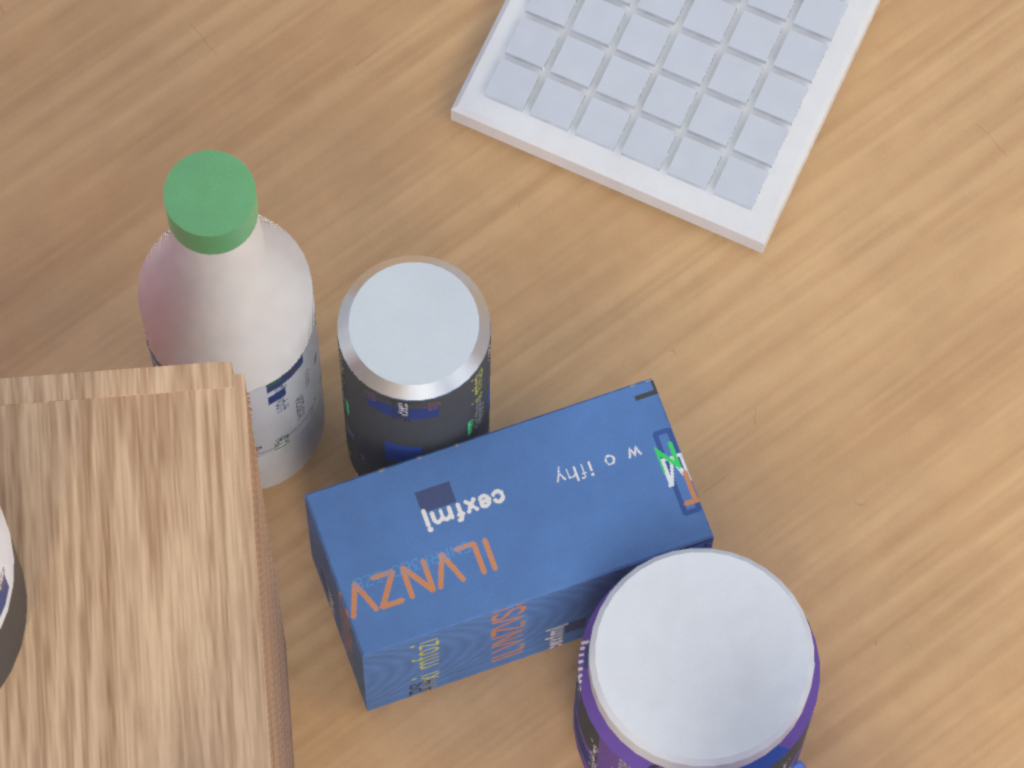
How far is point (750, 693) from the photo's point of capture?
147.7 centimetres

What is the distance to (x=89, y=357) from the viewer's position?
63.66 inches

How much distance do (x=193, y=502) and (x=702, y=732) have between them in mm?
268

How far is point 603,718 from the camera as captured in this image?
4.889 ft

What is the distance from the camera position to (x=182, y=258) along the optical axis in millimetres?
1419

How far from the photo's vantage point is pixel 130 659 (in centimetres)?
125.9

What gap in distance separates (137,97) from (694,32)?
21.5cm

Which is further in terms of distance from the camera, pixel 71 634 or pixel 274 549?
pixel 274 549

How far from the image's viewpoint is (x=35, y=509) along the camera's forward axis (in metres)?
1.273

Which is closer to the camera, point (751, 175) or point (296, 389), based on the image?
point (296, 389)

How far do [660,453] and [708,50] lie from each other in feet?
0.631

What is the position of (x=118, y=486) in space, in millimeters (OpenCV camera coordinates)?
(-117, 30, 1276)

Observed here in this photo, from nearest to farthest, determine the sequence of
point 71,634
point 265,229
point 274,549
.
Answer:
point 71,634
point 265,229
point 274,549

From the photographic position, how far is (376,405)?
1.492 meters

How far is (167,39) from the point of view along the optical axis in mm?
1658

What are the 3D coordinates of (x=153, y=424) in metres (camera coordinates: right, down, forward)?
(-0.107, 0.012, 1.282)

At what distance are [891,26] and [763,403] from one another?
0.162m
